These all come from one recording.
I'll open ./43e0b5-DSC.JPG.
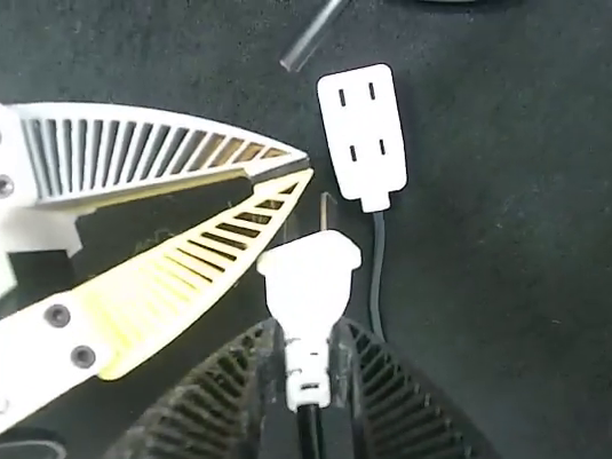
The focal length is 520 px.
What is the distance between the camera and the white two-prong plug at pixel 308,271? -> 12.8 cm
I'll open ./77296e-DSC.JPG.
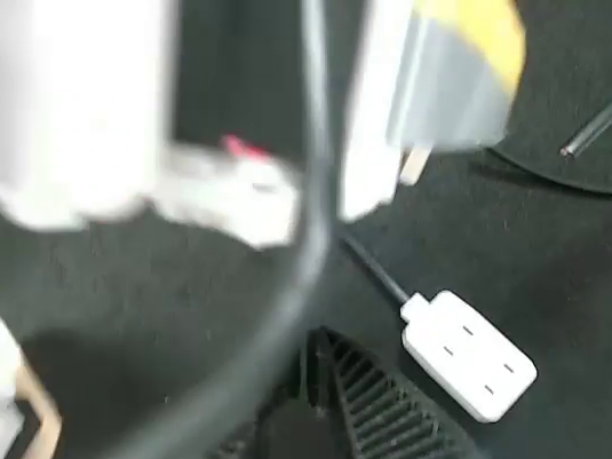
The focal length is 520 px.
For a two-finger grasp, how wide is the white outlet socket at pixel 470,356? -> 3.3 cm
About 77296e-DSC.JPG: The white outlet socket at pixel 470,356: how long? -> 5.8 cm
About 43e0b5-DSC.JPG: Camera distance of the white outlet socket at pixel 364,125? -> 20.5 cm
